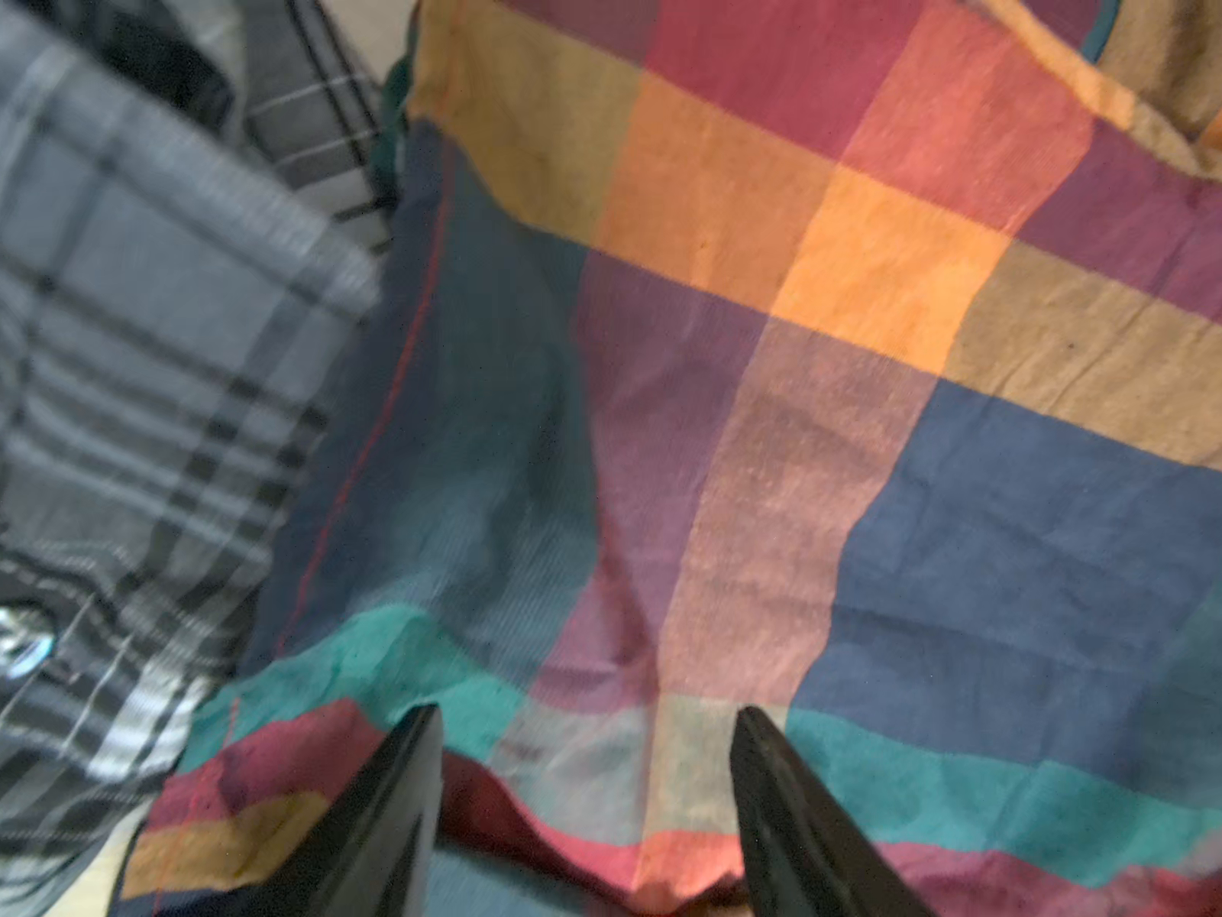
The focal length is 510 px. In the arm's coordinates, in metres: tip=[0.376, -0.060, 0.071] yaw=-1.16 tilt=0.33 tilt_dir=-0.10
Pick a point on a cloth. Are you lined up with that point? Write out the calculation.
Cloth: pixel (845, 403)
Going straight down, the gripper lands at: (551, 616)
Gap right in the image ≈ 0.084 m
Gap up in the image ≈ 0.052 m
Image right, in the arm's axes = (cos(yaw), sin(yaw)) = (cos(-1.16), sin(-1.16)) = (0.399, -0.917)
Image up, in the arm's axes = (-sin(yaw), cos(yaw)) = (0.917, 0.399)
Move = gap right · image right + gap up · image up = 0.084 · (0.399, -0.917) + 0.052 · (0.917, 0.399) = (0.081, -0.056) m
Goal = tip + move = (0.376, -0.060) + (0.081, -0.056) = (0.457, -0.116) m
Length of the move = √(0.081² + (-0.056)²) = 0.098 m
Lined up (within 0.02 m)? 0.098 ≥ 0.02, so no
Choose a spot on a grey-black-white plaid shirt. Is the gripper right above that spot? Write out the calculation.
Grey-black-white plaid shirt: pixel (127, 303)
Going straight down, the gripper lands at: (551, 616)
Gap right in the image ≈ -0.063 m
Gap up in the image ≈ 0.072 m
Image right, in the arm's axes = (cos(yaw), sin(yaw)) = (cos(-1.16), sin(-1.16)) = (0.399, -0.917)
Image up, in the arm's axes = (-sin(yaw), cos(yaw)) = (0.917, 0.399)
Move = gap right · image right + gap up · image up = -0.063 · (0.399, -0.917) + 0.072 · (0.917, 0.399) = (0.041, 0.086) m
Goal = tip + move = (0.376, -0.060) + (0.041, 0.086) = (0.417, 0.026) m
Length of the move = √(0.041² + 0.086²) = 0.095 m
Lined up (within 0.02 m)? 0.095 ≥ 0.02, so no
